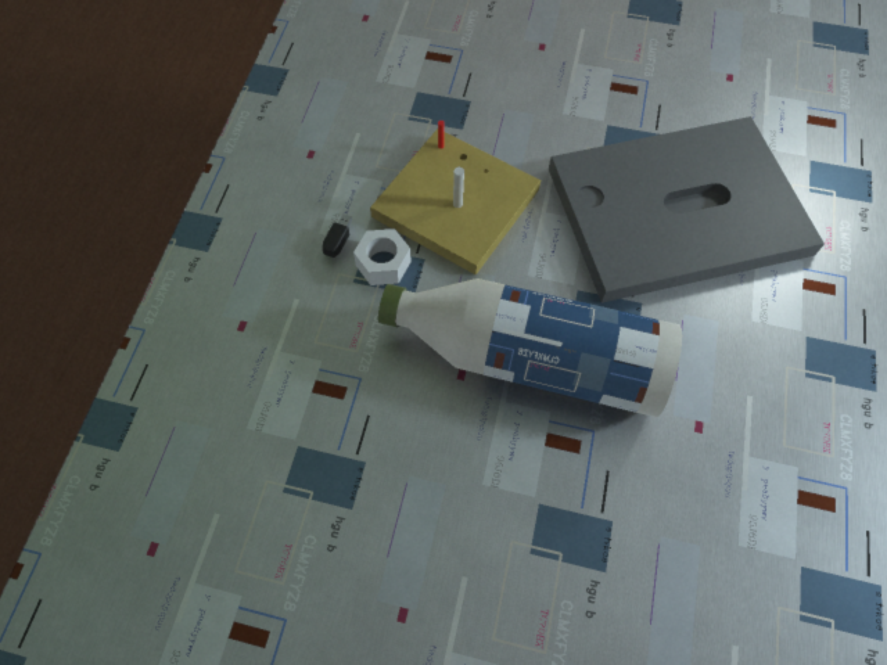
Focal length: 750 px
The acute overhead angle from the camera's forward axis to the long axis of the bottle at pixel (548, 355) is 76 degrees.
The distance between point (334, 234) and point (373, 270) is 5.1cm.
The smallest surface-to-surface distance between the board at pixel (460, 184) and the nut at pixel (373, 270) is 1.0cm.
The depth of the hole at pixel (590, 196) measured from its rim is 0.3cm.
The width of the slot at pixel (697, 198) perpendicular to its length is 2.2cm.
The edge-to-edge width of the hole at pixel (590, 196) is 2.2cm.
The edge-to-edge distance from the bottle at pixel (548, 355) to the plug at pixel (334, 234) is 6.8cm.
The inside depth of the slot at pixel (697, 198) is 1.1cm.
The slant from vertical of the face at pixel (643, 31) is 90 degrees.
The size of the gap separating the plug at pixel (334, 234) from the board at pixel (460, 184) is 1.6cm.
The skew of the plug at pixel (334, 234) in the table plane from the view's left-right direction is 68 degrees.
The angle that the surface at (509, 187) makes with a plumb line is 90 degrees.
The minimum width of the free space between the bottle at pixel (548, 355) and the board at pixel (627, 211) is 3.1cm.
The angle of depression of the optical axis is 63 degrees.
